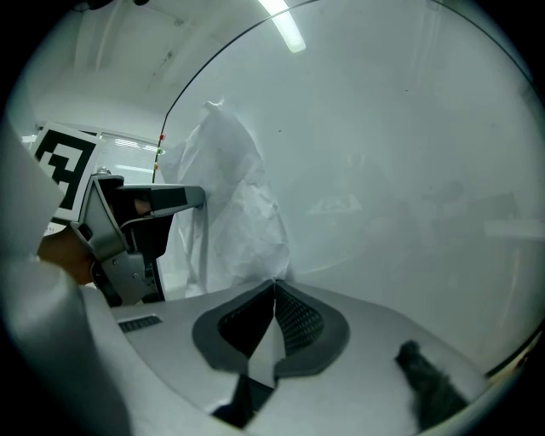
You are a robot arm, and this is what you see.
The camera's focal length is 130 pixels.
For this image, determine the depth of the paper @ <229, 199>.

It's about 5.3 in away.

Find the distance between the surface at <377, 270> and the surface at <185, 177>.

Close to 10.8 in.

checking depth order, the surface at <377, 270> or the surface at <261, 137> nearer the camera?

The surface at <377, 270>, I think.

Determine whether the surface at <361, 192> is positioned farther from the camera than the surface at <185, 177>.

no

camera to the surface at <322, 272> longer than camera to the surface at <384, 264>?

yes

